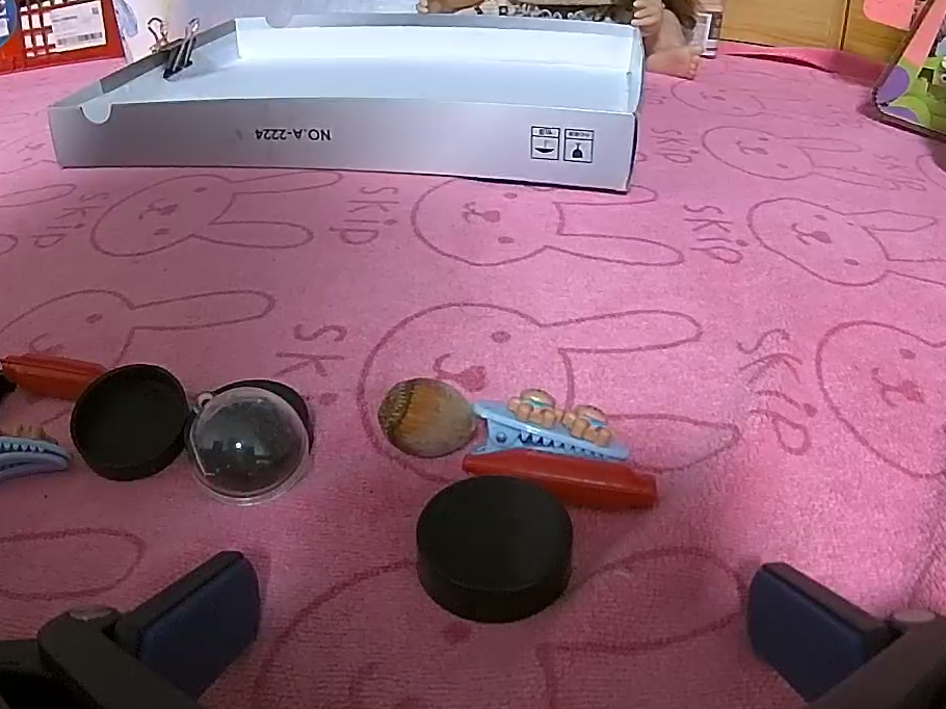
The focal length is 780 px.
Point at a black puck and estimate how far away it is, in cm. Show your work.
Position in the image: (493, 540)
Edge pixels: (417, 549), (571, 549)
Apparent size = 571 - 417 = 154 px
True size ≈ 3.2 cm
Depth = focal length * true size / apparent size = 780 * 3.2 / 154 = 16.2 cm
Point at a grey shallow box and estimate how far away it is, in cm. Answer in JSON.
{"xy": [504, 66], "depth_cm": 48.5}
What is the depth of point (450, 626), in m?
0.153
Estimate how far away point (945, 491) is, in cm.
17.9
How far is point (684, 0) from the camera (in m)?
0.520
